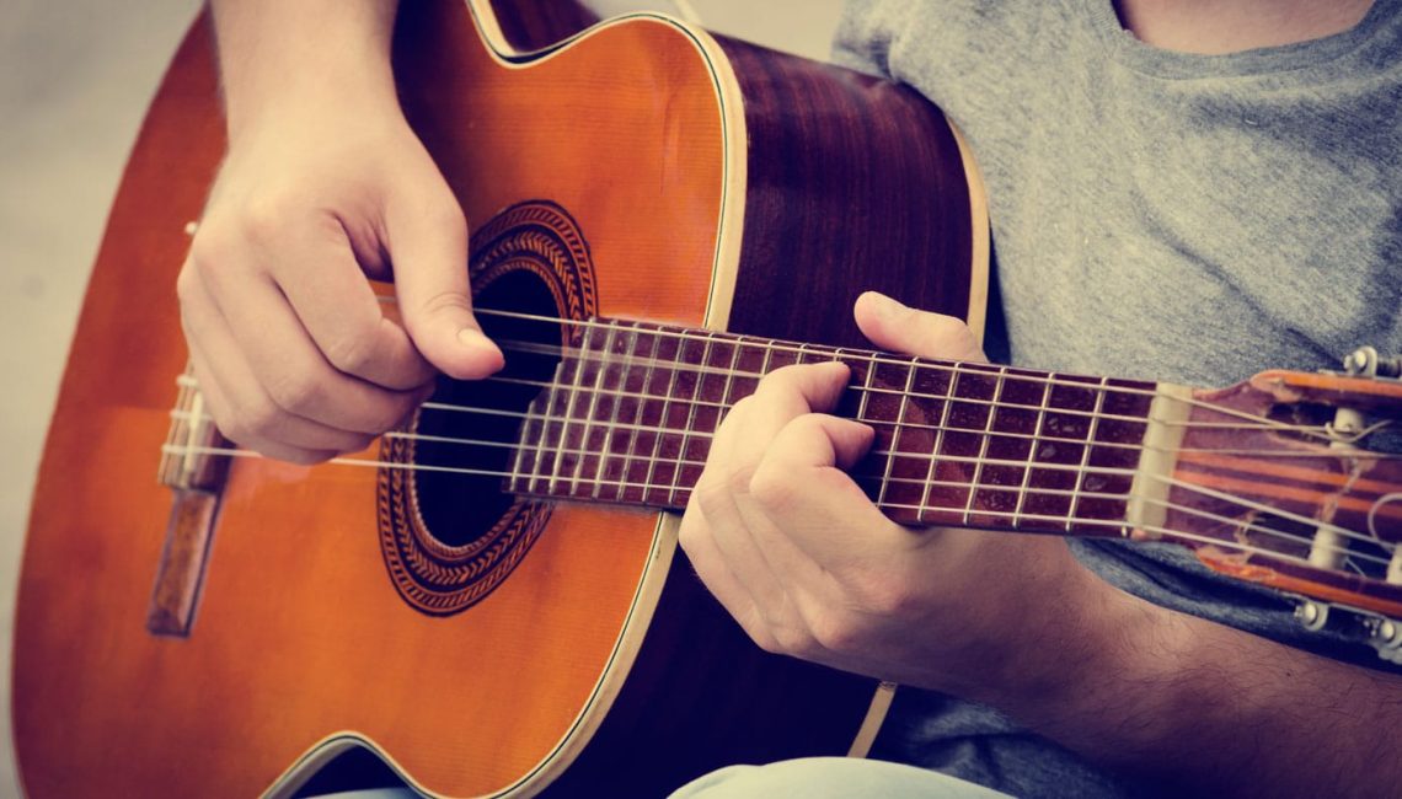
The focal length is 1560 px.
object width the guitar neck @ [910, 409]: 5.0cm
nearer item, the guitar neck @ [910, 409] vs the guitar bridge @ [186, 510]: the guitar neck
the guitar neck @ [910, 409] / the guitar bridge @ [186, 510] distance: 40.0cm
